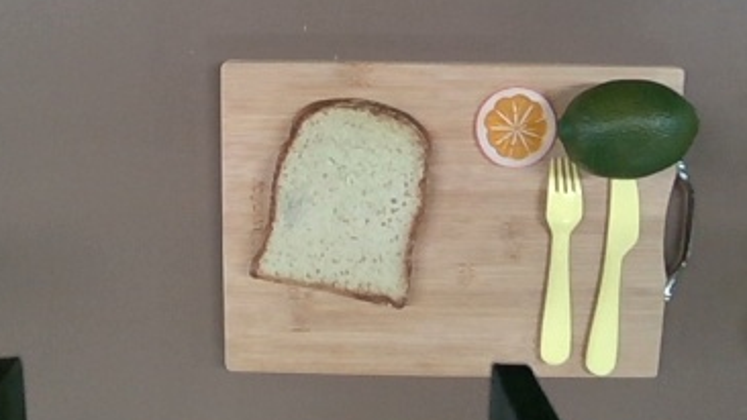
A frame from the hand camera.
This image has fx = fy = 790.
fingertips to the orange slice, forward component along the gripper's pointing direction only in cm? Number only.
40.4
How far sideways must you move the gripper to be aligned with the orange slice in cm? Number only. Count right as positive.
+15.5
